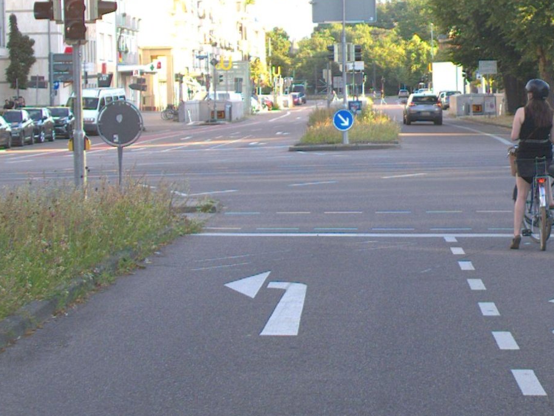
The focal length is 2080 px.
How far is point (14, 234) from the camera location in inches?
730

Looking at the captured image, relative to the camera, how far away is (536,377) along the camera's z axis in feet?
37.7

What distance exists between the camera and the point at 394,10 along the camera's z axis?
213ft

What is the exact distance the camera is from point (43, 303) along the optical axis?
1425 cm

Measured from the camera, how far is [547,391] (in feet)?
35.9

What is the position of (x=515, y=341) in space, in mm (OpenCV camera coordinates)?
(1508, 839, 13117)

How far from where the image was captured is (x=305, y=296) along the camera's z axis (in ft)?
52.7

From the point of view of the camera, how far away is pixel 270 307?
599 inches

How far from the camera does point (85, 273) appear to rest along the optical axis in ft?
52.2

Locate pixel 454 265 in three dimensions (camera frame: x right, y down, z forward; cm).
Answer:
(164, 53, 1922)

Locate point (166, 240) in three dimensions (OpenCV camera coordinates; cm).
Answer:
(-103, 30, 1958)

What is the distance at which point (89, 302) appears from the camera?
15340 mm

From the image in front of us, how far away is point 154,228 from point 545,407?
1039 centimetres
